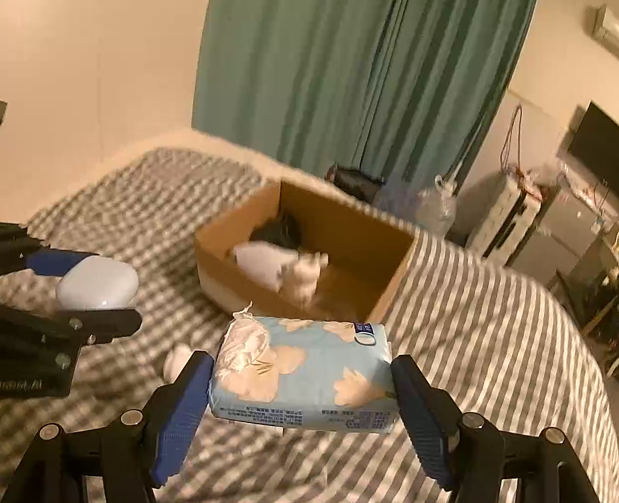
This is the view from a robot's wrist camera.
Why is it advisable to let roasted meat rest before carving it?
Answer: Resting allows the meat to retain more of its juices when it is carved.
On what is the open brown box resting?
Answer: The open brown box is resting on the checked bedding.
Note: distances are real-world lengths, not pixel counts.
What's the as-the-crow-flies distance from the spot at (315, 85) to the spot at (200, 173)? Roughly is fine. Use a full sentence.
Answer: The Euclidean distance from the spot at (315, 85) to the spot at (200, 173) measures 132 cm.
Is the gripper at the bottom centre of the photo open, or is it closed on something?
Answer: Closed on a floral pack
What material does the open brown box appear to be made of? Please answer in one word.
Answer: Cardboard
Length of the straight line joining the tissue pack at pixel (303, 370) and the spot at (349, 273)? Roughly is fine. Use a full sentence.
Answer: Between the tissue pack at pixel (303, 370) and the spot at (349, 273), the distance is 38 cm.
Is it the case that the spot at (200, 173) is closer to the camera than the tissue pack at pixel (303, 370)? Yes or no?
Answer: No.
